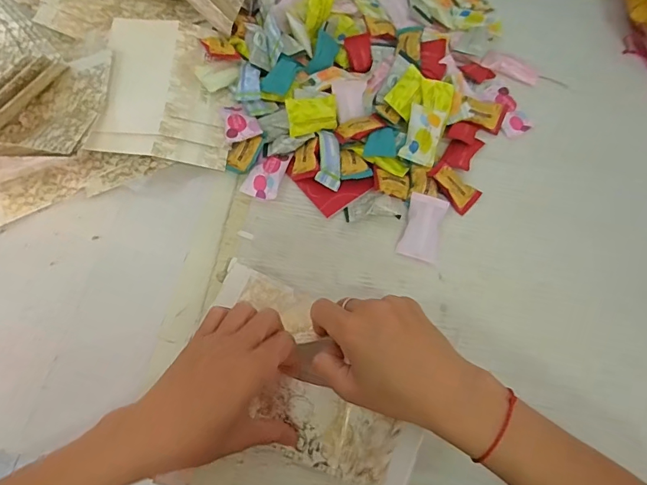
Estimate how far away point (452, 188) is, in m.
0.431
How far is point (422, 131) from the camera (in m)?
0.438
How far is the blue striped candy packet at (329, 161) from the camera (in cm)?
44.5
